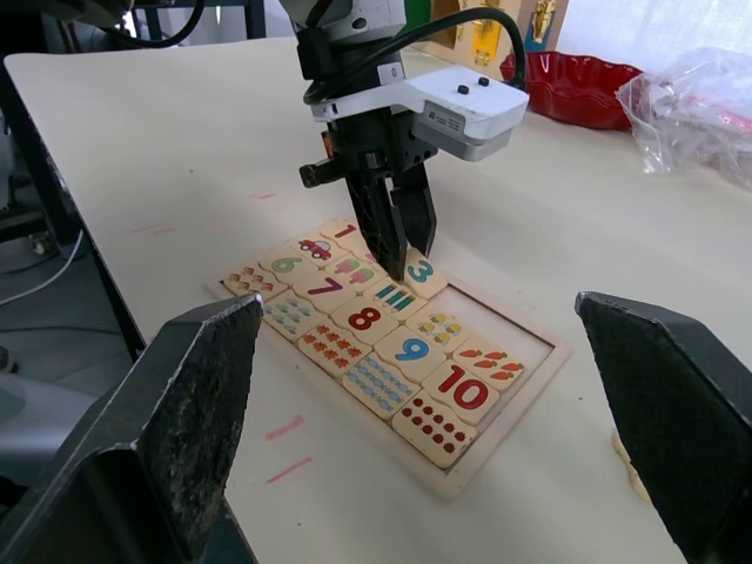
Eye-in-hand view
A snug case is made for the pale-wood puzzle board located at x=435, y=370 and another for the tile located at x=431, y=428. Which case should the gripper reach for to store the tile located at x=431, y=428, the smaller box or the bigger box?
Answer: The smaller box.
If the pale-wood puzzle board located at x=435, y=370 were used as a stand-in for the size of the tile located at x=431, y=428, would that overestimate or underestimate the size of the tile located at x=431, y=428?
Answer: Overestimate.
